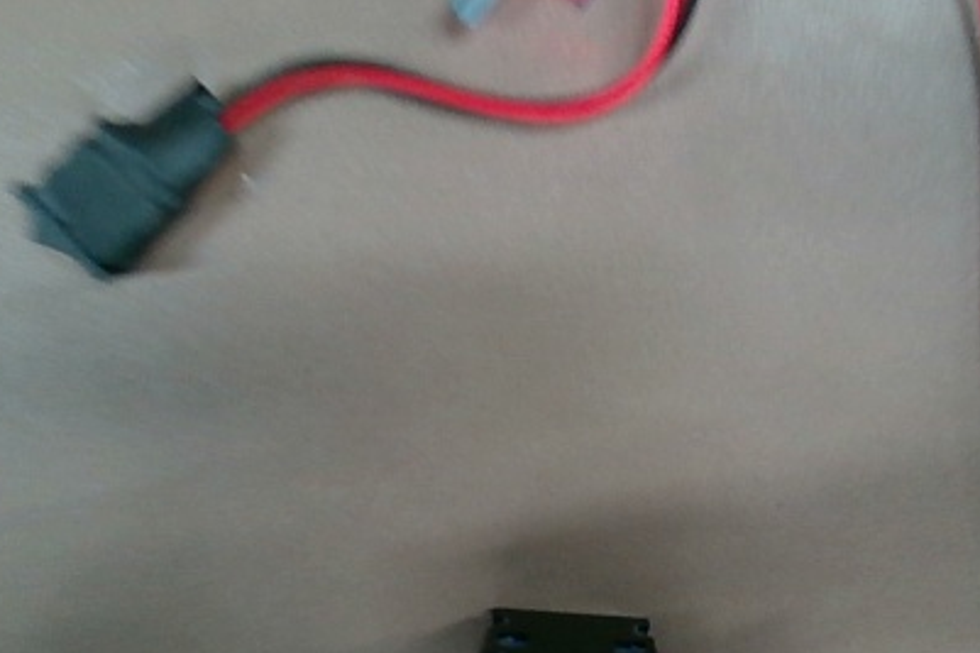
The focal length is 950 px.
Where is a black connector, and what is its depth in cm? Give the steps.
Location: (128, 179)
Edge pixels: (53, 245), (220, 114)
Span in pixels = sqrt((220 - 53)^2 + (245 - 114)^2) = 212 px
True span ≈ 3.8 cm
Distance = focal length * true span / span in pixels = 950 * 3.8 / 212 = 17.0 cm
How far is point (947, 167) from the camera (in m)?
0.17
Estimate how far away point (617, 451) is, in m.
0.18
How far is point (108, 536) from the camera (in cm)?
18.8
